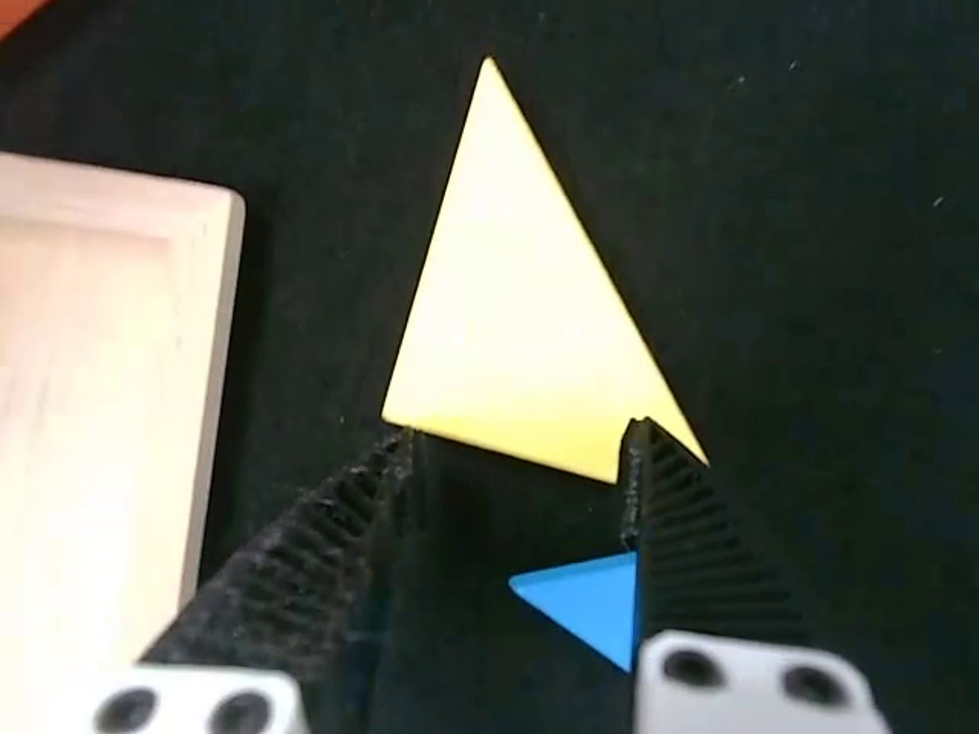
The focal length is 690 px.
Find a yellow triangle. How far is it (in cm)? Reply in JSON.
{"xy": [528, 306], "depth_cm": 13.6}
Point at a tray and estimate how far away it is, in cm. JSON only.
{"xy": [92, 384], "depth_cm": 13.2}
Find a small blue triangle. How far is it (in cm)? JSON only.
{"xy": [589, 604], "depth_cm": 13.4}
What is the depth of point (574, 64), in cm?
13.9
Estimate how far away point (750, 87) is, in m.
0.141
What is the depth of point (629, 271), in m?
0.140
